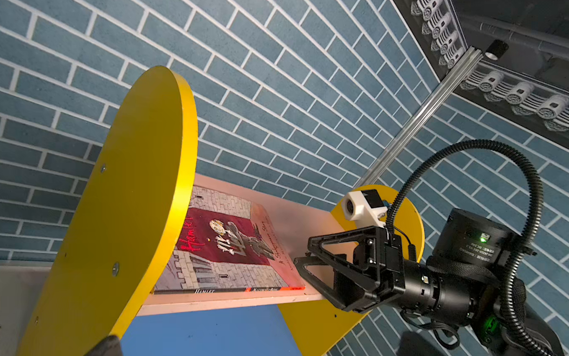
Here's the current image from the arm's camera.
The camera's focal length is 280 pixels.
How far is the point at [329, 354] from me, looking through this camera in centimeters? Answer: The point at [329, 354] sits 97.7 cm from the camera.
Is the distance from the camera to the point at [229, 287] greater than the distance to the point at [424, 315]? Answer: No.
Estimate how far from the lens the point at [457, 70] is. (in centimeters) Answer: From the look of it, the point at [457, 70] is 90.5 cm from the camera.
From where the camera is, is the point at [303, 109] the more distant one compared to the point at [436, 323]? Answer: Yes.
